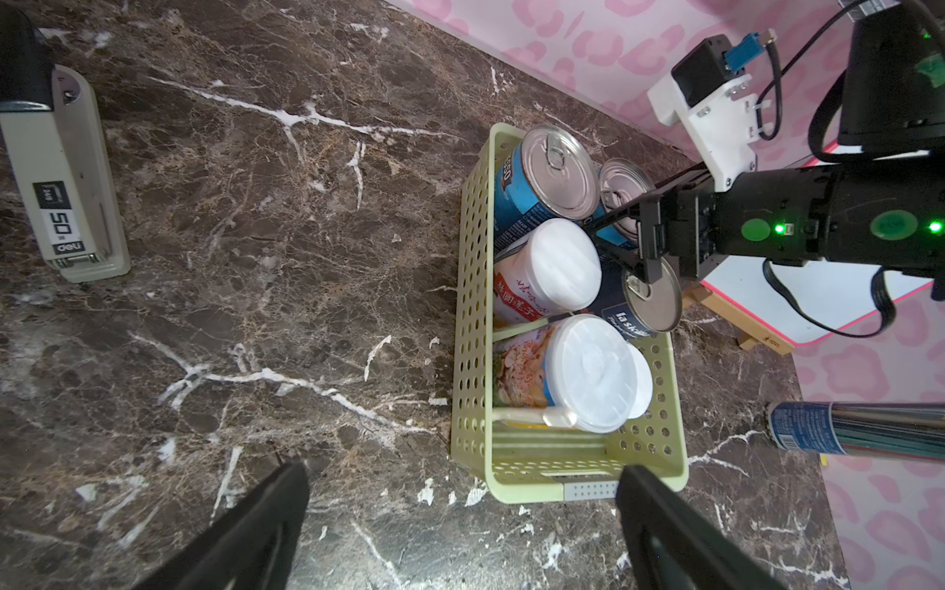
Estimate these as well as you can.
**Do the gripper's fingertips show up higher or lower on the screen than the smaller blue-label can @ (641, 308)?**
lower

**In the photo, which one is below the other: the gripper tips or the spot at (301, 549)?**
the spot at (301, 549)

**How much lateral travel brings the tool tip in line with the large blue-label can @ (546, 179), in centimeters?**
6.9 right

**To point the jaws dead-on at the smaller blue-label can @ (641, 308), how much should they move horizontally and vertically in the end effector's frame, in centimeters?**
15.5 right, 5.1 down

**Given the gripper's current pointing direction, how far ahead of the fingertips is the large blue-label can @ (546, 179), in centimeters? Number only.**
21.7

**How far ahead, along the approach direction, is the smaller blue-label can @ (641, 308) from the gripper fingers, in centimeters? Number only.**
18.7

